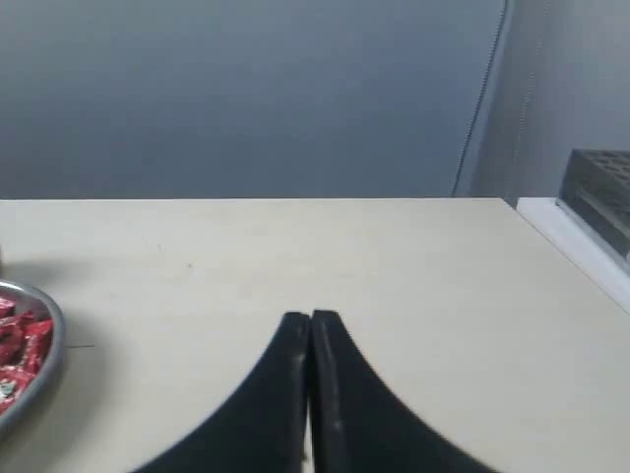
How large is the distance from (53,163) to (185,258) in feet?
1.526

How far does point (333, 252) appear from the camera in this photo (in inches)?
22.46

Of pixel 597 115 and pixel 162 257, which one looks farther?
pixel 597 115

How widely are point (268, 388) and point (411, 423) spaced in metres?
0.024

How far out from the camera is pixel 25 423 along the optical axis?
1.135 feet

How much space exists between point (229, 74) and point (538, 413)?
688mm

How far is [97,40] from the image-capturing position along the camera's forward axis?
79.5cm

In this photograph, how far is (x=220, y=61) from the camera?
32.74 inches

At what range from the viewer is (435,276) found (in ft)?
1.756

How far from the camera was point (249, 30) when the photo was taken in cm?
82.0

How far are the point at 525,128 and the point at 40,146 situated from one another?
856 mm

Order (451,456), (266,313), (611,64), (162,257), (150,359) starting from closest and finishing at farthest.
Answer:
(451,456) < (150,359) < (266,313) < (162,257) < (611,64)

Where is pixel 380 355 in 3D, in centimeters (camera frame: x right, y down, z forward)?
(5.8, 12.2, 42.2)

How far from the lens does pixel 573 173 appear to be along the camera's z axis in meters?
0.623

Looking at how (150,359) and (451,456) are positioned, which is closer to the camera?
(451,456)

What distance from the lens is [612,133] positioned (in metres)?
0.712

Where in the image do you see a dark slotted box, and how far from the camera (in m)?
[601,193], 0.574 m

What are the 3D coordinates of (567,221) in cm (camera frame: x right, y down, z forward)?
(33.1, 0.8, 63.7)
